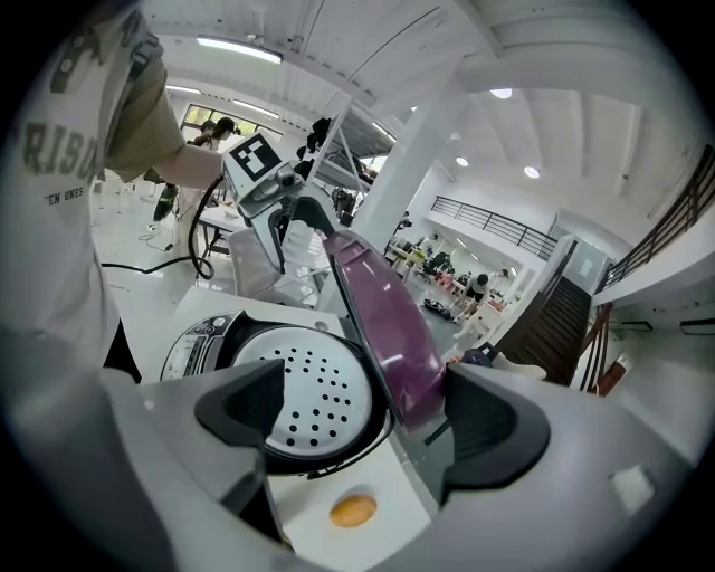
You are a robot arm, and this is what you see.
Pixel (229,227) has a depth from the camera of 49.7 inches.
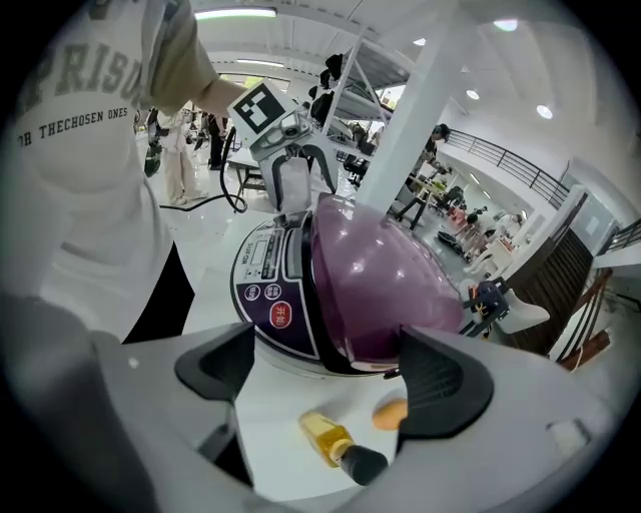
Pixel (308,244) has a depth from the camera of 7.2 inches.
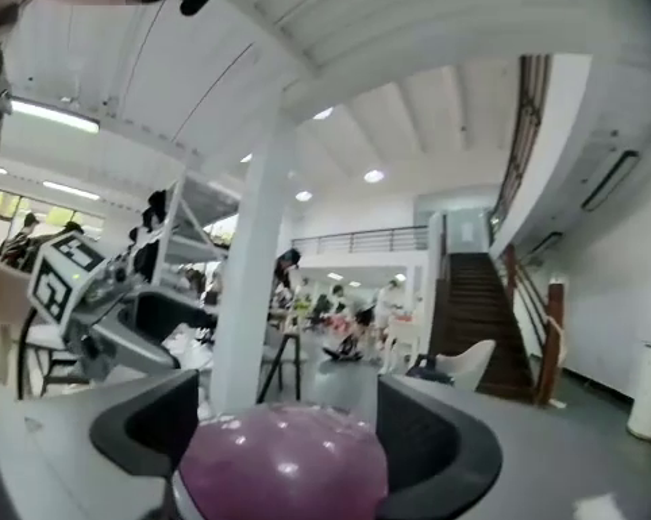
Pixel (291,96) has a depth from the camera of 55.8 inches.
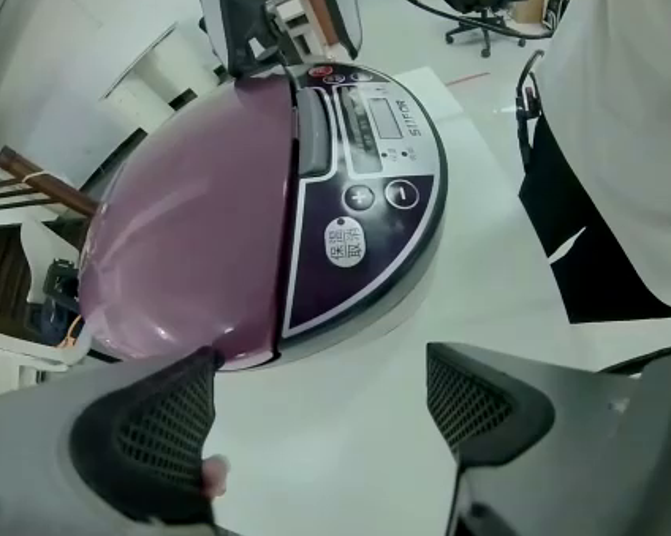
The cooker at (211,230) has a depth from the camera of 3.7 inches.
